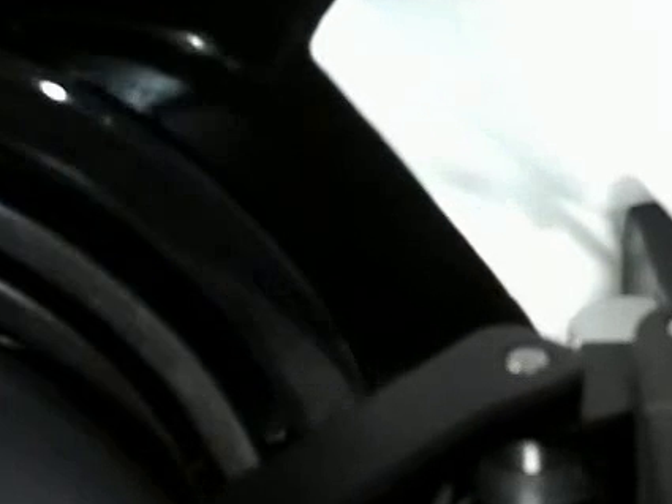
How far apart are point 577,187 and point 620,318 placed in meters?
0.022

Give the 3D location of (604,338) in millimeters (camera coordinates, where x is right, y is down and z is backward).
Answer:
(30, 10, -127)

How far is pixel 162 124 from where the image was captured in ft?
0.610

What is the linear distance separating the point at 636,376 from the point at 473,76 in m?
0.053

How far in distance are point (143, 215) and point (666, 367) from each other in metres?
0.097

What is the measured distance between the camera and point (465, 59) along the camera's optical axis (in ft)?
0.492

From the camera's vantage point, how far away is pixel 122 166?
18.4cm

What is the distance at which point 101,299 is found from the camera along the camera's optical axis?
187 mm

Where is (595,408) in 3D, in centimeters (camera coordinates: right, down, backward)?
(2.7, 1.6, -11.7)

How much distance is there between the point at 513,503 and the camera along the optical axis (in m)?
0.114

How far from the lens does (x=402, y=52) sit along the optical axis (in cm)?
15.3

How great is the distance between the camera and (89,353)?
190 millimetres

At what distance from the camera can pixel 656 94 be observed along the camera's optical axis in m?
0.140

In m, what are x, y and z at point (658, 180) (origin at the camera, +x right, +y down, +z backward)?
(0.039, -0.009, -0.138)

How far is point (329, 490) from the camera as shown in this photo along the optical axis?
102 millimetres
